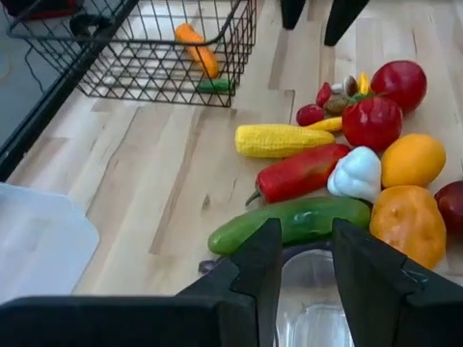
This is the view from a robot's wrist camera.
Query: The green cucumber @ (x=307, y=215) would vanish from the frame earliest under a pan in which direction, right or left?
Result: left
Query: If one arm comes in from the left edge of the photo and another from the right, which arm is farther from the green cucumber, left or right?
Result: left
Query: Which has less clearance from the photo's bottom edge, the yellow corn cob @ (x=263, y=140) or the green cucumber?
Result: the green cucumber
